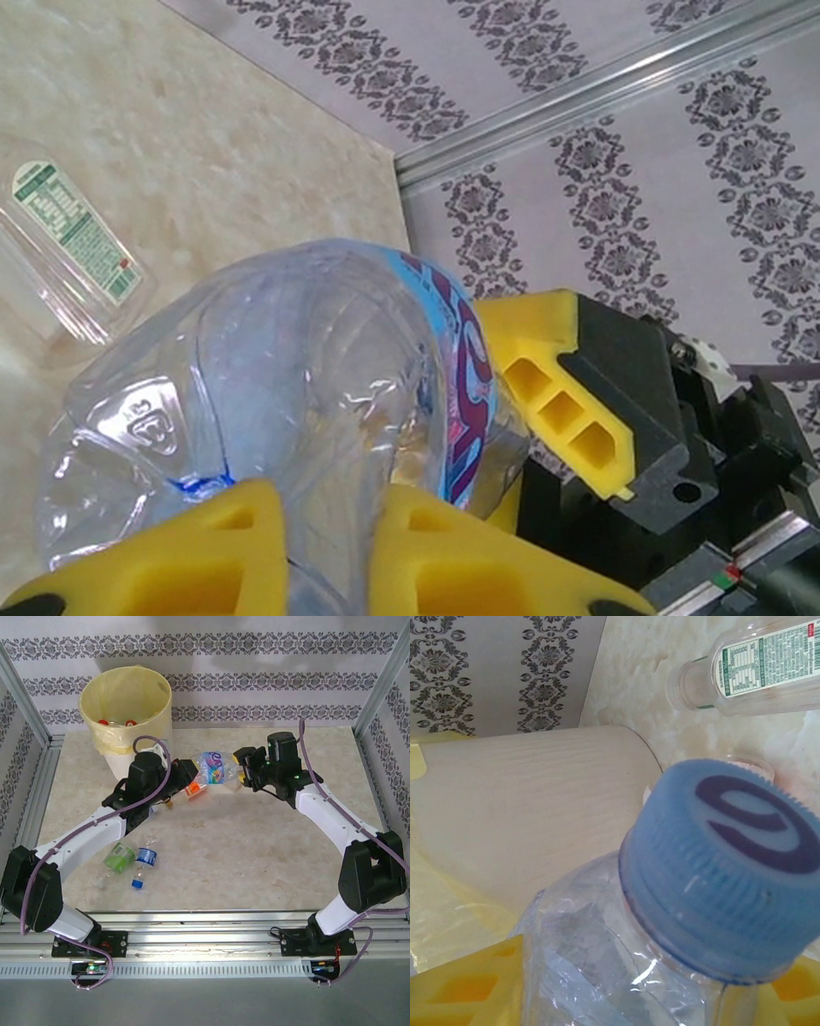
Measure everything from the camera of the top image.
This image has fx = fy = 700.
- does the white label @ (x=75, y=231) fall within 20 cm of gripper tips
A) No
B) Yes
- A
